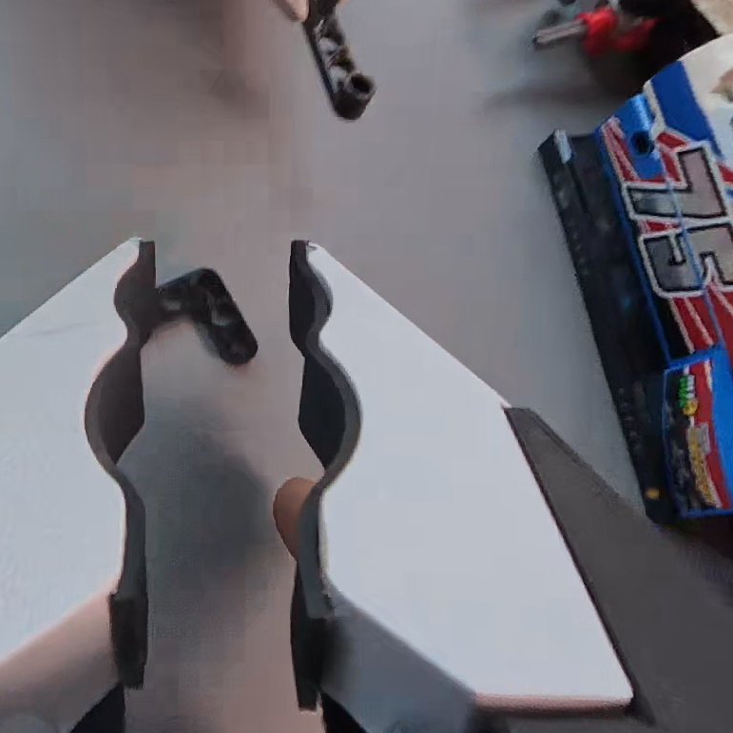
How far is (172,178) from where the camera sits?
0.172 metres

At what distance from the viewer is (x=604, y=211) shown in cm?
20.1

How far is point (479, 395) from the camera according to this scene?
100 mm

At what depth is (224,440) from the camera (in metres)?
0.161

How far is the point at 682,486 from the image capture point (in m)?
0.183

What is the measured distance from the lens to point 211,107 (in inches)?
7.08
